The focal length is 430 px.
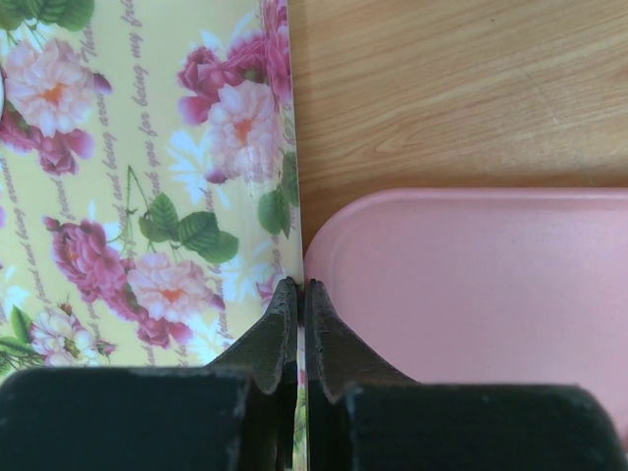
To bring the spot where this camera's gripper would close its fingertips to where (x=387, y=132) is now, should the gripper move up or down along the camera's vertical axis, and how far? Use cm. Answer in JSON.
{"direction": "up", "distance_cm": 5.2}

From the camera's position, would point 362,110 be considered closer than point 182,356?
Yes

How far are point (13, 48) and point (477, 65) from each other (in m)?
0.152

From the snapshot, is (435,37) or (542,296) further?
(542,296)

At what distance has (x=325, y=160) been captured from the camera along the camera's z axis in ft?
0.476

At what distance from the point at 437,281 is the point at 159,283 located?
10.6cm

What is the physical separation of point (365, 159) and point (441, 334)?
7.2 centimetres

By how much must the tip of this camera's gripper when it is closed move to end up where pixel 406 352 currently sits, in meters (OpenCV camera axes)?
(0.040, 0.027, 0.016)

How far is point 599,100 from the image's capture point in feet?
0.414

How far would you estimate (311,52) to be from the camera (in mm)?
133

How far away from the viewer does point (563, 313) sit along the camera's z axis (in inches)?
5.89

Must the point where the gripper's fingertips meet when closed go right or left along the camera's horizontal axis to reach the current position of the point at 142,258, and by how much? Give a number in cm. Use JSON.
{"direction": "left", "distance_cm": 6.3}

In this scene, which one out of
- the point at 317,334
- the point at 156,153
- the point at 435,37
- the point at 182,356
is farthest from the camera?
the point at 182,356

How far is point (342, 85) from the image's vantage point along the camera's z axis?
135 millimetres

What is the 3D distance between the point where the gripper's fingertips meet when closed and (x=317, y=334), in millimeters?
53

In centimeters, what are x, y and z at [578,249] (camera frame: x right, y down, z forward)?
(8.8, 0.5, 14.1)

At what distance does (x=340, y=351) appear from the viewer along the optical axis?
8.6 cm

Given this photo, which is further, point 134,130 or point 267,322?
point 134,130

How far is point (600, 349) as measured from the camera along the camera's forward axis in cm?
15.1

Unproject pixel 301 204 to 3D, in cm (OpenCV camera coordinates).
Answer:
(-0.4, -1.1, 15.2)

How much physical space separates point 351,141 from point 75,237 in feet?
0.365

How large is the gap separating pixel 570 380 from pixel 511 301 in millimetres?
39

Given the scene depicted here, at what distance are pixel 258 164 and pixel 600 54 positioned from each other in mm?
107

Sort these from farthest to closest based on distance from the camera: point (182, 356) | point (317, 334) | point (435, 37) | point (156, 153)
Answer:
point (182, 356) → point (156, 153) → point (435, 37) → point (317, 334)

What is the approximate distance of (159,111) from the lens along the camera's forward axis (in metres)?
0.143

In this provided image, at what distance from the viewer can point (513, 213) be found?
140 millimetres

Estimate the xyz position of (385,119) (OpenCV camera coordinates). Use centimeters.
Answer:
(2.3, -3.7, 13.7)
